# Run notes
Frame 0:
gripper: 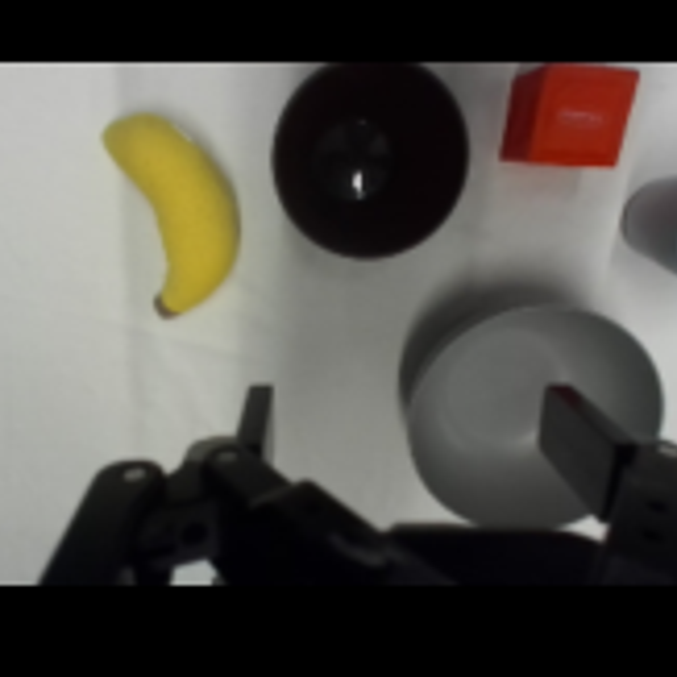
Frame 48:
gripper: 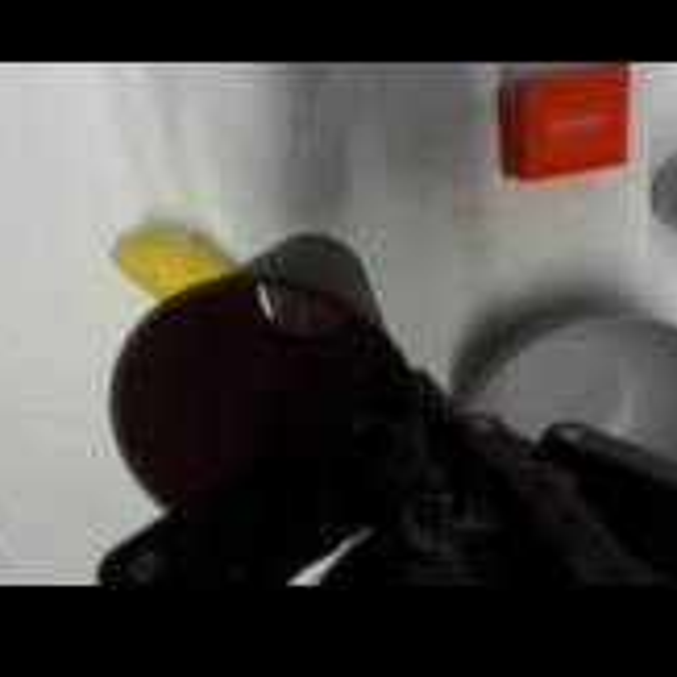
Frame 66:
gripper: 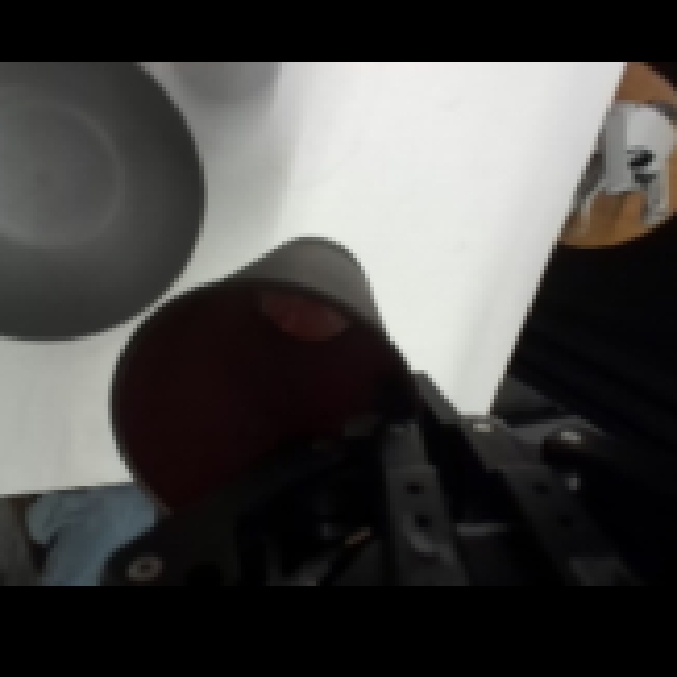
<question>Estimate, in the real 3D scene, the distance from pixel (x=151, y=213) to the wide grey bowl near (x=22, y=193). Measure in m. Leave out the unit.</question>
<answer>0.078</answer>
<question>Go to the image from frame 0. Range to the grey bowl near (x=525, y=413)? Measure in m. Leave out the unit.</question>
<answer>0.425</answer>
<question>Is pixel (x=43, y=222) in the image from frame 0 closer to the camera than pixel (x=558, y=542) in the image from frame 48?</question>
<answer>No.</answer>
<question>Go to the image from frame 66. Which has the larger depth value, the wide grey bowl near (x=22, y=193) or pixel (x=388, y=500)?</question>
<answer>wide grey bowl near (x=22, y=193)</answer>
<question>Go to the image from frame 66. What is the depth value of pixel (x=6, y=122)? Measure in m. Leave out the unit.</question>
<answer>0.292</answer>
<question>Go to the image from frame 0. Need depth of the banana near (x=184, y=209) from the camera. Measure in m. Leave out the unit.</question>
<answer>0.327</answer>
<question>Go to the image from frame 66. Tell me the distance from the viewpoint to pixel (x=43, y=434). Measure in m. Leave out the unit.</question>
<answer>0.384</answer>
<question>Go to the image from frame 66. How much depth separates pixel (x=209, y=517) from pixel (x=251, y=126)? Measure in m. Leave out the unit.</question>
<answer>0.278</answer>
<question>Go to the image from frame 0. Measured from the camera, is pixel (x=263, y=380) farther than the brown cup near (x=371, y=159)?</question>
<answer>Yes.</answer>
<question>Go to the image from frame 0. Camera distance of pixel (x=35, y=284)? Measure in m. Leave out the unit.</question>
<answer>0.388</answer>
